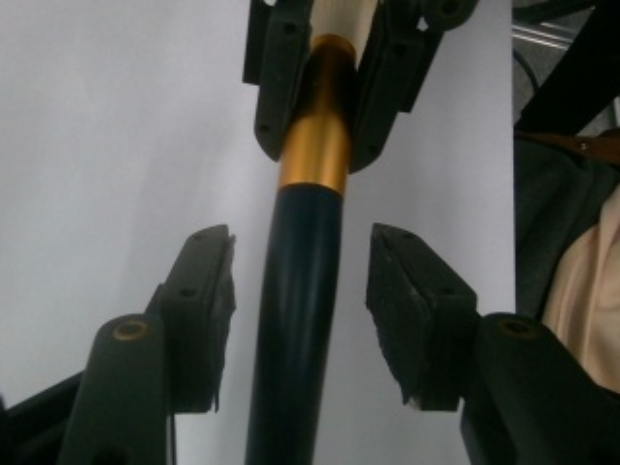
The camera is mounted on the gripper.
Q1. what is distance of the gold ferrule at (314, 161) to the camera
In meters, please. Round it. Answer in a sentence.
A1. Seen from the camera, the gold ferrule at (314, 161) lies at a depth of 0.10 meters.

